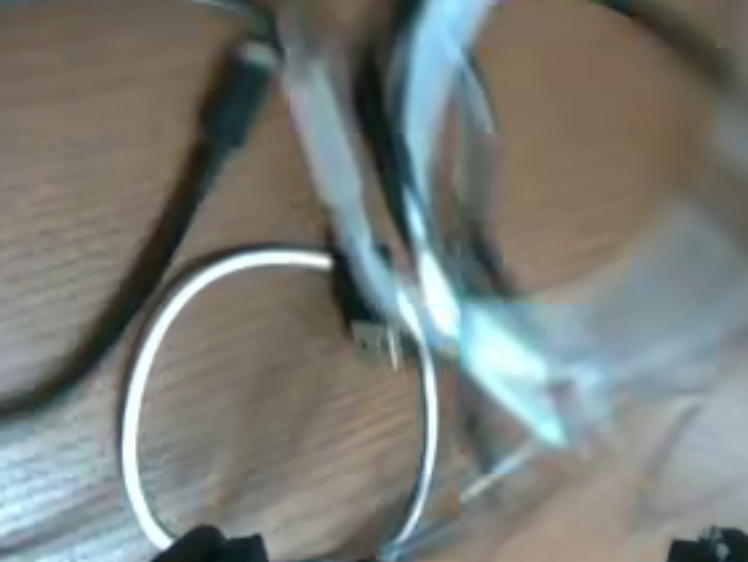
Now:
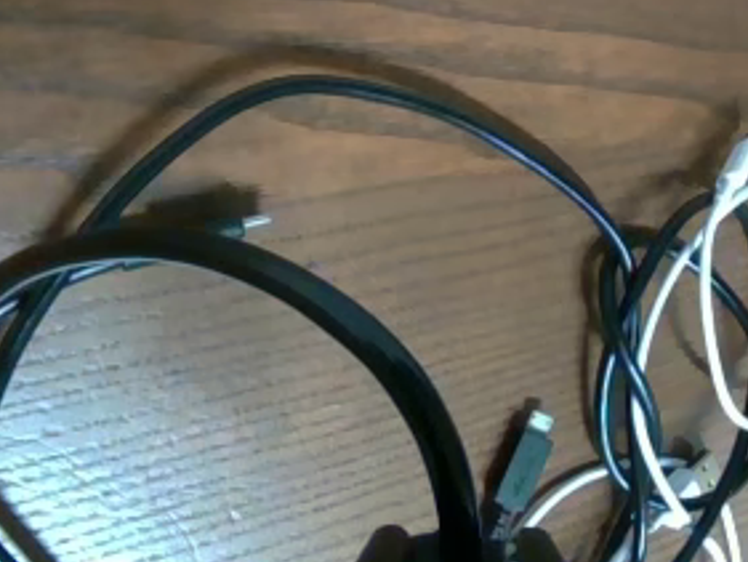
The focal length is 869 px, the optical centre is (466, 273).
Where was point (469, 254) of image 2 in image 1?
out of view
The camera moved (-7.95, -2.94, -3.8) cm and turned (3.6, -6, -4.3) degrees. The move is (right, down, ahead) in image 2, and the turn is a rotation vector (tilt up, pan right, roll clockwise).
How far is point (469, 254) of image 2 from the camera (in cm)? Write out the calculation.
Same point in image 1: out of view, so can't triangulate
Depth by eye ≈ 22.6 cm
